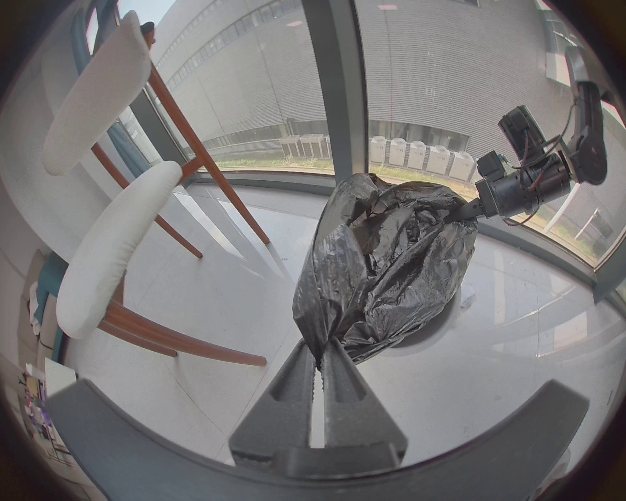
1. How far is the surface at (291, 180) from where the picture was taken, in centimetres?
Approximately 78.4cm
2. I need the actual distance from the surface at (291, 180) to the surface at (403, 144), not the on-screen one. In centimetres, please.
Approximately 51.3cm
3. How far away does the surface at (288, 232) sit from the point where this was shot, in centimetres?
Approximately 66.3cm
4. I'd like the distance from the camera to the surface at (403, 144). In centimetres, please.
Approximately 48.4cm
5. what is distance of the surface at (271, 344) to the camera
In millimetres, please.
Approximately 436mm
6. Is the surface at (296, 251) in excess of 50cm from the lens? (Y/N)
Y
